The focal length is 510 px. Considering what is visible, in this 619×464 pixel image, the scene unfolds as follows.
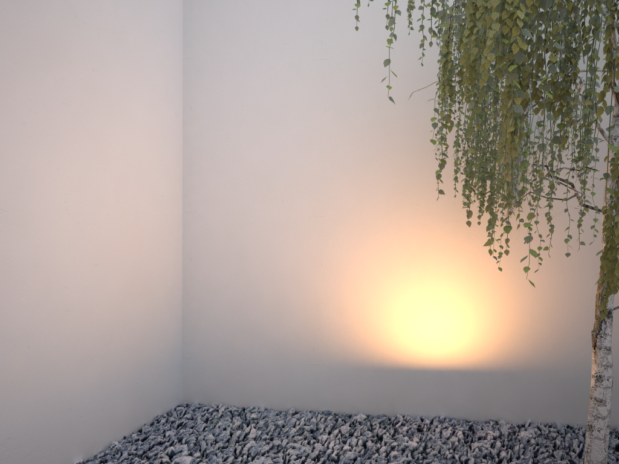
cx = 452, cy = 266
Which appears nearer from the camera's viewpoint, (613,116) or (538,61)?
(538,61)

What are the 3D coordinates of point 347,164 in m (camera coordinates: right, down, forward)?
(-0.61, -0.58, 2.90)

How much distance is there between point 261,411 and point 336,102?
6.02ft

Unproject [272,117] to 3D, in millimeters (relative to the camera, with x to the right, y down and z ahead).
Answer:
(-1044, -851, 2906)

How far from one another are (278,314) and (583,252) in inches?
70.9

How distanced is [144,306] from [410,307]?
4.65 feet

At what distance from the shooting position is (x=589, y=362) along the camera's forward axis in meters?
2.90

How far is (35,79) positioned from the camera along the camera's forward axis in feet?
6.54

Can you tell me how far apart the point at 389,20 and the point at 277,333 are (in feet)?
6.24

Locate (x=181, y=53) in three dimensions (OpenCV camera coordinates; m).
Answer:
(-1.57, -1.22, 2.90)

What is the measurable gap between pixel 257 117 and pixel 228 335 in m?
1.29

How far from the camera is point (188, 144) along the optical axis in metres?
2.95

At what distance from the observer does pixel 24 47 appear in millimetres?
1938

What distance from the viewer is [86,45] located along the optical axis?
7.32ft

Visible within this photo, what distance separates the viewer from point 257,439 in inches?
104

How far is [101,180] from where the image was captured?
2.36m

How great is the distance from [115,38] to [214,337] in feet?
5.39

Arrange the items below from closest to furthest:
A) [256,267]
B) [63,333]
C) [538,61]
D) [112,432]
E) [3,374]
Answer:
[538,61]
[3,374]
[63,333]
[112,432]
[256,267]

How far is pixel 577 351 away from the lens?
114 inches

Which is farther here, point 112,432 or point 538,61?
point 112,432

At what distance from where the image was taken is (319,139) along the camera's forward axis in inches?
114

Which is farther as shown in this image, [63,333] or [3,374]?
[63,333]

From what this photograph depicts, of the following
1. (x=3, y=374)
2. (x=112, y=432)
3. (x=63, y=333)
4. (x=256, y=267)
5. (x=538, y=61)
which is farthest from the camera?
(x=256, y=267)
